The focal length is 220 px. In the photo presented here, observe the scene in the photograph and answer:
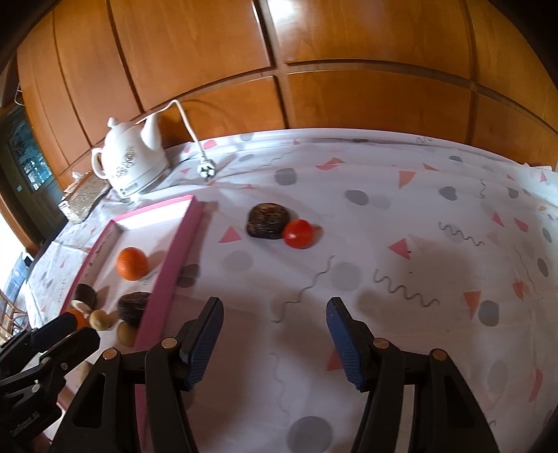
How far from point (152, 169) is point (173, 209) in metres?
0.198

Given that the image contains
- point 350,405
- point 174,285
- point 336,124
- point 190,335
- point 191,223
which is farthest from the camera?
point 336,124

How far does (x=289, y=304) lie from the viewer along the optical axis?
170 millimetres

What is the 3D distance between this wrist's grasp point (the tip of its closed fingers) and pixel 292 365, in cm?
5.2

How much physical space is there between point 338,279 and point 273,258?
0.065 metres

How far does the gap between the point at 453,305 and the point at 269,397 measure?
16.6 cm

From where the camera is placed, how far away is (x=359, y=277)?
175 mm

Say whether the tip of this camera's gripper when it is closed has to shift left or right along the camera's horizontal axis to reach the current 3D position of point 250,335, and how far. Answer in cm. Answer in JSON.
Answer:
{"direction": "left", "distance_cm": 1.9}

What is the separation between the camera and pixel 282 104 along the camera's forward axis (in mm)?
351

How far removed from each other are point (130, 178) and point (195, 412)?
429 millimetres

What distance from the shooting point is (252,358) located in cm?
14.2

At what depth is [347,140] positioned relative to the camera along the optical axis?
341 millimetres

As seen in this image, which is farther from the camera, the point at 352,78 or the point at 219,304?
the point at 352,78

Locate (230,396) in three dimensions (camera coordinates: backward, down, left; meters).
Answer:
(-0.123, 0.109, 0.031)

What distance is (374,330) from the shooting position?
0.459ft

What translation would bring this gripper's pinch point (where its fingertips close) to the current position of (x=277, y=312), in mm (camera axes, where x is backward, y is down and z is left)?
(-37, 19, -2)

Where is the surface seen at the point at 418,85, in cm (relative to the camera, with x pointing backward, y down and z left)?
(-23.0, -27.3, -25.1)

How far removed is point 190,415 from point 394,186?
321 millimetres

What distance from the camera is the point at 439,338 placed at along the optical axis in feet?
0.386

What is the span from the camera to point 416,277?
0.525 ft

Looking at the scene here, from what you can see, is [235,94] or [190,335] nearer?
[190,335]

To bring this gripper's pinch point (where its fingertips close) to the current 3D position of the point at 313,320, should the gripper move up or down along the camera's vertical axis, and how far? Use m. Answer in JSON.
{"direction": "down", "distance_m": 0.023}

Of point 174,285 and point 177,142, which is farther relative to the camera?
point 177,142

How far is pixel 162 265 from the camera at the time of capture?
0.588ft

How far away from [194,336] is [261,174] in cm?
25.4

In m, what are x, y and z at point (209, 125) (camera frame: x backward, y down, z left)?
(-0.416, -0.265, 0.145)

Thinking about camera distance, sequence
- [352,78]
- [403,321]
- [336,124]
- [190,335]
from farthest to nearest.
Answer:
1. [336,124]
2. [352,78]
3. [403,321]
4. [190,335]
